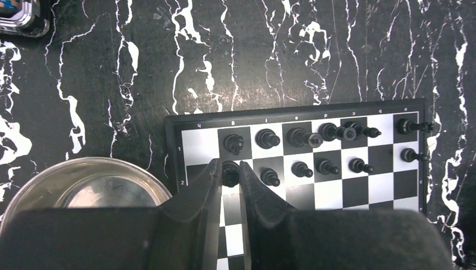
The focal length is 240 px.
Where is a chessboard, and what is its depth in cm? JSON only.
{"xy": [377, 182], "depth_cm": 26.2}
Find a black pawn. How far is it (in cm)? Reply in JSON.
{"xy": [300, 169], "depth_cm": 23.9}
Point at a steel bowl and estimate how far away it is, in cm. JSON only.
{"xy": [86, 182], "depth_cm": 22.3}
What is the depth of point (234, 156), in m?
0.233
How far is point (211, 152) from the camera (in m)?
0.229
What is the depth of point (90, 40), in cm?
21.8
